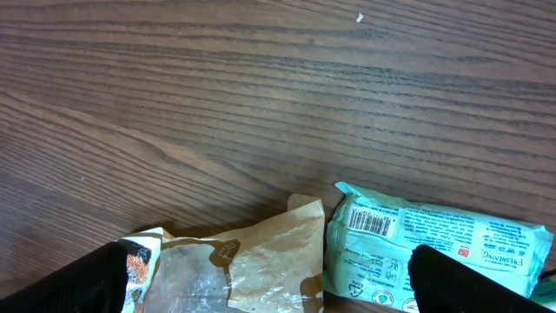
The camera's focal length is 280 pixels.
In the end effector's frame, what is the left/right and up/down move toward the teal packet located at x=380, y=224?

It's 6.7 cm right and 4.4 cm down in the gripper's frame.

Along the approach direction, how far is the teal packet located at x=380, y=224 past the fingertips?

That'd be 7.4 cm.

